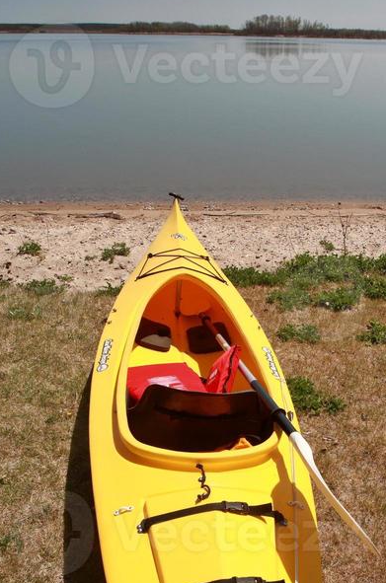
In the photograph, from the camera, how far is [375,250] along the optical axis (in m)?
10.1

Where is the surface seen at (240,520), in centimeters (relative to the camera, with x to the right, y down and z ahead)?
(25, 123, 307)

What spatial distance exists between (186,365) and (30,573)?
6.85ft

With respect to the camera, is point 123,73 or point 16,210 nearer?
point 16,210

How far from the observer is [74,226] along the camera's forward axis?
11.5 metres

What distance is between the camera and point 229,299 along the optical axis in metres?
5.42

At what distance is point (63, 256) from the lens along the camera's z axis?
9.50m

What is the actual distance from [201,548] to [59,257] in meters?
7.12

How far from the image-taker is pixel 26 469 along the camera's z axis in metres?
4.78

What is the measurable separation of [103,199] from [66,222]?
3.64m

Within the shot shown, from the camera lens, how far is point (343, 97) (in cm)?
3476

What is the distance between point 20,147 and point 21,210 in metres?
8.45

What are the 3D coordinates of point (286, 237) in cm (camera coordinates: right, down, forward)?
(176, -101, 1082)

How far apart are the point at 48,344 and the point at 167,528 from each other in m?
3.85

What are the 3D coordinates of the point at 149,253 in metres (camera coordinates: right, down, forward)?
(-0.48, -0.43, 6.62)

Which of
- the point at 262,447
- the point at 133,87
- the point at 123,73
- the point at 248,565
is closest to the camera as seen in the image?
the point at 248,565

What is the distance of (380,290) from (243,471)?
16.7ft

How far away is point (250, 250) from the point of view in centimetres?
1006

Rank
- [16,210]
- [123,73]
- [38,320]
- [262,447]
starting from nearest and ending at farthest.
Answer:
[262,447], [38,320], [16,210], [123,73]

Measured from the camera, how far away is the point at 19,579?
3.84 m

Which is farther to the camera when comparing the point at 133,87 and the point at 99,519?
the point at 133,87

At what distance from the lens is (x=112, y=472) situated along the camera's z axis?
3535mm

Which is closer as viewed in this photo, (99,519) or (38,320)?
(99,519)
